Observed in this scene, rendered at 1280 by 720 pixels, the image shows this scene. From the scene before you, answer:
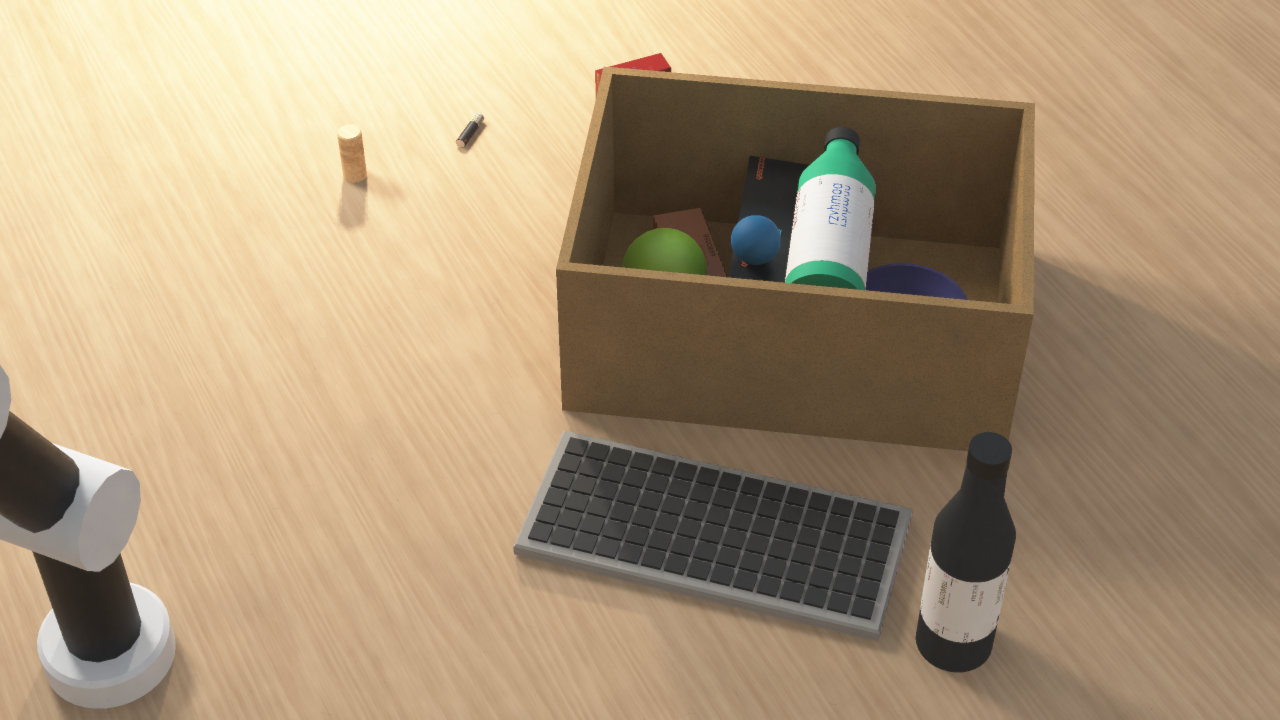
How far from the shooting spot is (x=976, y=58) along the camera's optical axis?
2091 mm

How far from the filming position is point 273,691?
156.5 centimetres

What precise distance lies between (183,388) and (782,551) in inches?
21.56

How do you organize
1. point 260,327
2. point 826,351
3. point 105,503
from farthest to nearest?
1. point 260,327
2. point 826,351
3. point 105,503

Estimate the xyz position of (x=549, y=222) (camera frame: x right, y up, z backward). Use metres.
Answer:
(-0.085, 0.130, -1.924)

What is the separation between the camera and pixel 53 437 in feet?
5.713

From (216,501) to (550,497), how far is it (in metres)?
0.279

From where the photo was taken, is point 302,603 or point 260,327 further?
point 260,327

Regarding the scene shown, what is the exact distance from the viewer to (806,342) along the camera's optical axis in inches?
65.34

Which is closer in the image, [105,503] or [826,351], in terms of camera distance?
[105,503]

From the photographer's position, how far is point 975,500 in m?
1.448

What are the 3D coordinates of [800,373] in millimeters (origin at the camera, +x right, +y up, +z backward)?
(133, -11, -1687)

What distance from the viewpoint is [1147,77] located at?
6.790 feet

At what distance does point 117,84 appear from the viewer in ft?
6.772

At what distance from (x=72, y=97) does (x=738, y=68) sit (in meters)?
0.672

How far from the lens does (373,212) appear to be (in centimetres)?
193.4

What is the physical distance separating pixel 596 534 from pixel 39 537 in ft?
1.467
